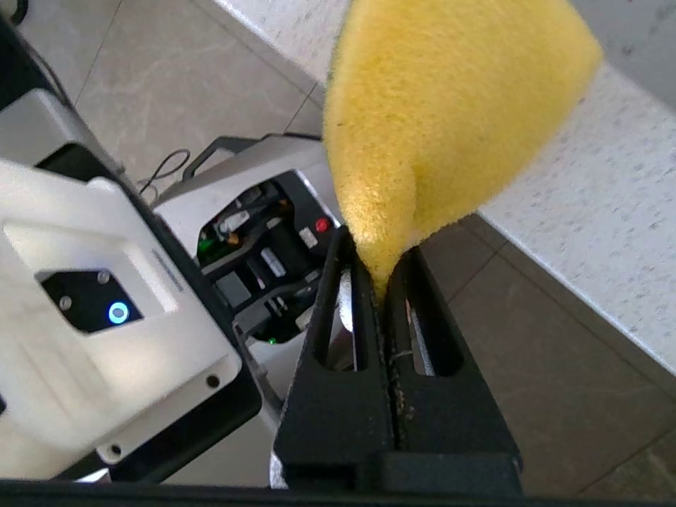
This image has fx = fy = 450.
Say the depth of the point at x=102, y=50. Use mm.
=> 1694 mm.
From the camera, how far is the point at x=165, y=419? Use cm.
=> 38.1 cm.
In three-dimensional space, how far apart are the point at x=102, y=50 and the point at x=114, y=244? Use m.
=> 1.724 m.
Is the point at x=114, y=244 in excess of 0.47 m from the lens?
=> Nope.
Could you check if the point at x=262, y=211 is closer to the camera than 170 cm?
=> Yep.
